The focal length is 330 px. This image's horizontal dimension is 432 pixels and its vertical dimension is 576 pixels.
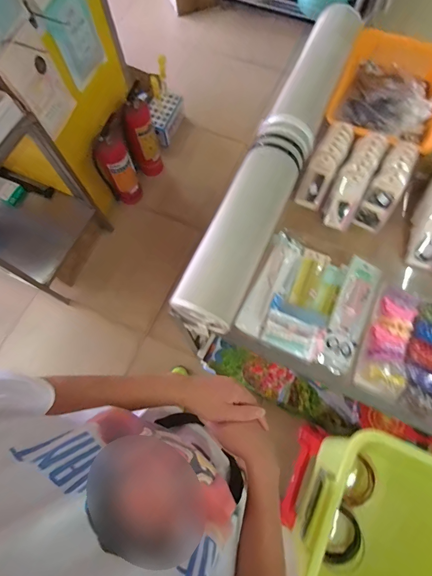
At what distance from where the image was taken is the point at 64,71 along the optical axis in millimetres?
1264

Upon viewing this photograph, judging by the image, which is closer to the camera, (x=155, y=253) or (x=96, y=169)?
(x=96, y=169)

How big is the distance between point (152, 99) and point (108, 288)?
3.939ft

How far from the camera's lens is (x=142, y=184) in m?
2.017

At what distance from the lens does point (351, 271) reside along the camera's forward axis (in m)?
0.824

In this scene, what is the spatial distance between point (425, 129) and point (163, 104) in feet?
5.349

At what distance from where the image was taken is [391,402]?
76.5cm

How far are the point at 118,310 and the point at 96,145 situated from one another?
3.034 feet

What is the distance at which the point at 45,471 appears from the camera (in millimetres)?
252

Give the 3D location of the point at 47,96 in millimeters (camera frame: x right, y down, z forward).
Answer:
(-609, -696, 1186)

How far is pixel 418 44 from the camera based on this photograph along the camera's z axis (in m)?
1.066

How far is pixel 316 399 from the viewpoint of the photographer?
133.2cm

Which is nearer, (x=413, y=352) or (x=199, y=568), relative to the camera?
(x=199, y=568)

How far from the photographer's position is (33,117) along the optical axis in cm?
111.9

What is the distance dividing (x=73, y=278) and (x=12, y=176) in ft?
1.962

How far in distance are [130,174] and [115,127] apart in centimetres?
31.7

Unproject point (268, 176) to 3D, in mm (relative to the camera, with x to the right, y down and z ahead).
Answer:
(129, -277, 811)

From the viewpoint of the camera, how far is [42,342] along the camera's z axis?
1.804 m

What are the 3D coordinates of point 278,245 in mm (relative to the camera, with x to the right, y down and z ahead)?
(163, -113, 866)

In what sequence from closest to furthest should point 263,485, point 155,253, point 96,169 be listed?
point 263,485, point 96,169, point 155,253

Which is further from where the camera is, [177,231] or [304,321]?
[177,231]

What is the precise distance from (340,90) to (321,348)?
2.352 feet

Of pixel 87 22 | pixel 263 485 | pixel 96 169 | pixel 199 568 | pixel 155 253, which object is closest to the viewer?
pixel 199 568
